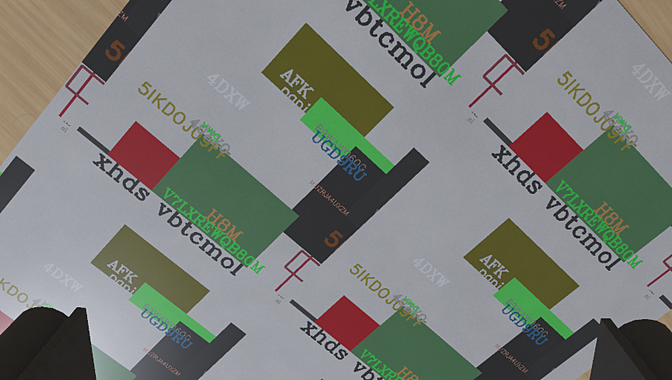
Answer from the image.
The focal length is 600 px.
depth to the sheet of paper seen at (349, 190) (millimetres)	206
required lateral move for the point at (637, 197)	right
claw tip to the point at (559, 247) distance (millimetres)	133
the point at (610, 57) position wrt fingertips (millimetres)	right 83, up 39, forward 104
remaining stroke from the jaw tips to the point at (637, 197) (millimetres)	105
